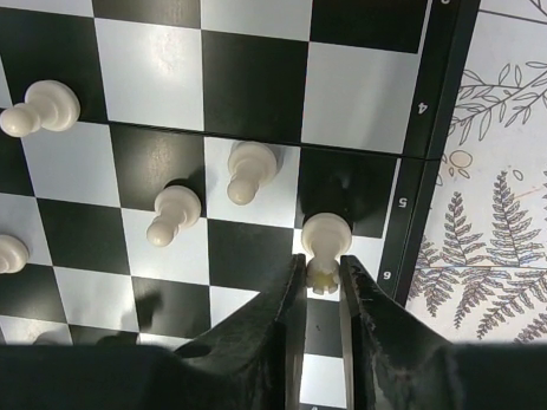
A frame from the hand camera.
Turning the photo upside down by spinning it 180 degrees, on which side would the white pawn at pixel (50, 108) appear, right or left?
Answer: Right
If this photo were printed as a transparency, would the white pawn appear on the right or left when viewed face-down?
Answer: Right
